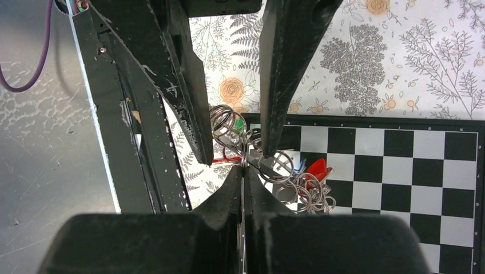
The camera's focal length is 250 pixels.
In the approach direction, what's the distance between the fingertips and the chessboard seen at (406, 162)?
9.9 centimeters
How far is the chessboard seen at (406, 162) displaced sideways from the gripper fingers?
right by 21.0 centimeters
